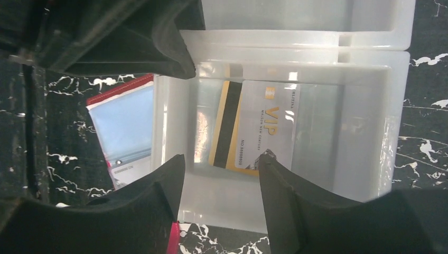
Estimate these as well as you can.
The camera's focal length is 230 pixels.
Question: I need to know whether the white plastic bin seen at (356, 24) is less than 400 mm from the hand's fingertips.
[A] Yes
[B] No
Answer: [A] Yes

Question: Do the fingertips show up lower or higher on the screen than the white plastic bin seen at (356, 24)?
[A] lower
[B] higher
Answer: [A] lower

